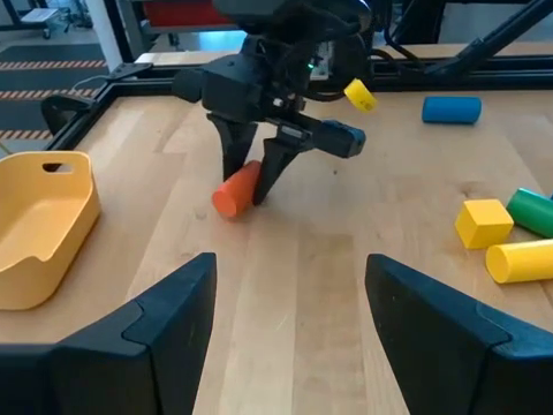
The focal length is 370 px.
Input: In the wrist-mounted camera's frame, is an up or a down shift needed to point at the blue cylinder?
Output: Up
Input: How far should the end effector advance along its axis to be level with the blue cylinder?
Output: 36.7 centimetres
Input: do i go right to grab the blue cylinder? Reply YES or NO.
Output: YES
